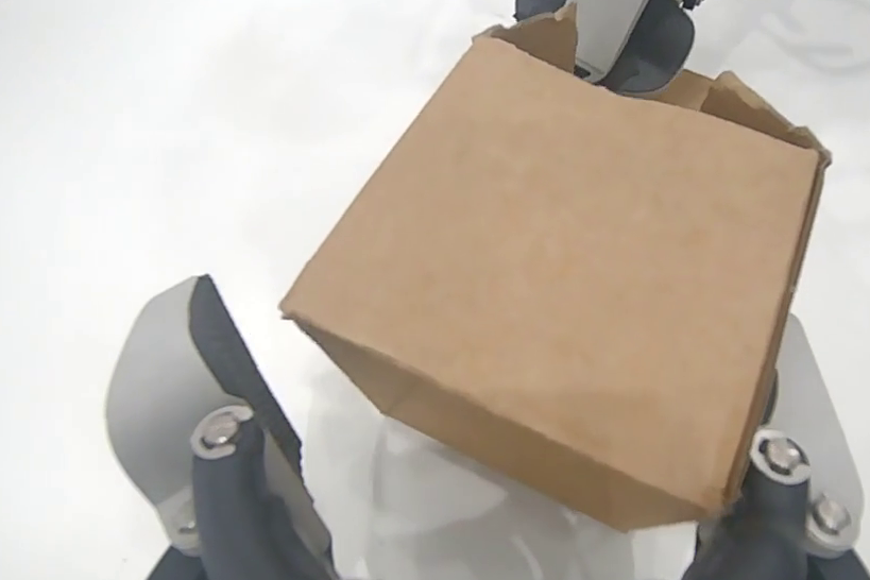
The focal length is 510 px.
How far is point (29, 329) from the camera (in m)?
0.178
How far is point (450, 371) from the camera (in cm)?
8.9
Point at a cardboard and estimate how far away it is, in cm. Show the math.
Position in the image: (561, 282)
Opposite edges: (385, 158), (776, 353)
Span in pixels = √((776 − 385)² + (353 − 158)²) = 437 px
Real span ≈ 8.5 cm
Distance = focal length × real span ÷ span in pixels = 510 × 8.5 ÷ 437 = 9.9 cm
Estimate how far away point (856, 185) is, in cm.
20.6
